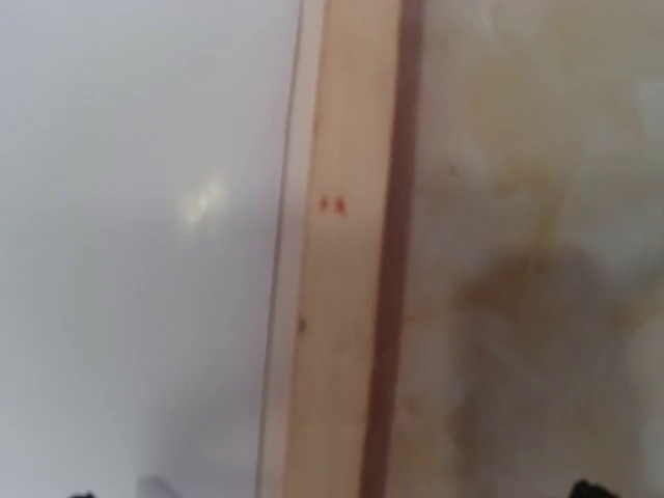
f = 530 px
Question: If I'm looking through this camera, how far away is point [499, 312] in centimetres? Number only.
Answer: 11.4

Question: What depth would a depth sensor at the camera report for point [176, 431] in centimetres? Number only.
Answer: 11.2

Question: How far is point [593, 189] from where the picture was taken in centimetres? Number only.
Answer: 11.4

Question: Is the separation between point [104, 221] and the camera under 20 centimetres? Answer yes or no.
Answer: yes

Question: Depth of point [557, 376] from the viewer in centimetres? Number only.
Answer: 11.3

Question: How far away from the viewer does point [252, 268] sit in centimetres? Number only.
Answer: 11.3

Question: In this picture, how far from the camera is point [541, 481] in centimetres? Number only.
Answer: 11.2

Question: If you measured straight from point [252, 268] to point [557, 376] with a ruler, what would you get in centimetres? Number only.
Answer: 7.3

